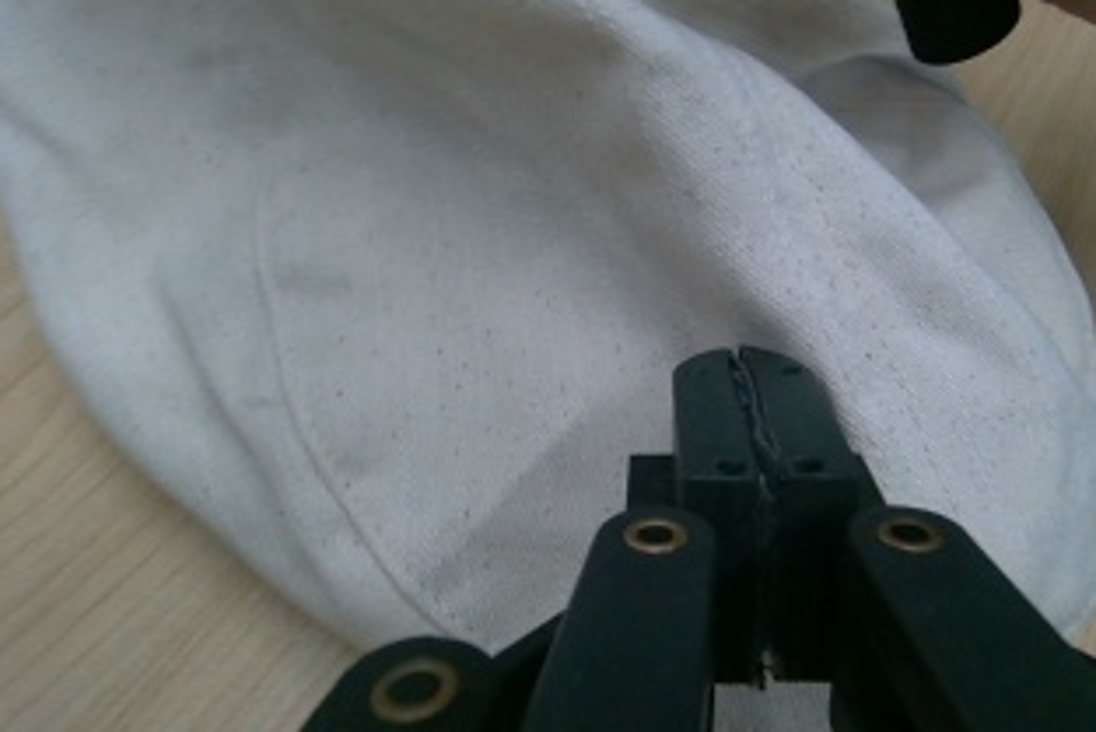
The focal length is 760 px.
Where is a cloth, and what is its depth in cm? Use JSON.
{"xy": [414, 187], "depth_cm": 14.9}
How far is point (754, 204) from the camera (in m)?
0.112
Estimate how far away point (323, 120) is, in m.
0.160
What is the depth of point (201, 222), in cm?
15.5
